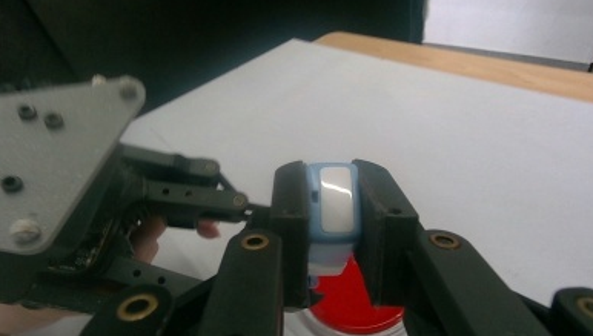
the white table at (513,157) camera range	27 cm
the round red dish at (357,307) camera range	19 cm
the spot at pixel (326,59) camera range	50 cm
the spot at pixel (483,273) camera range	6 cm
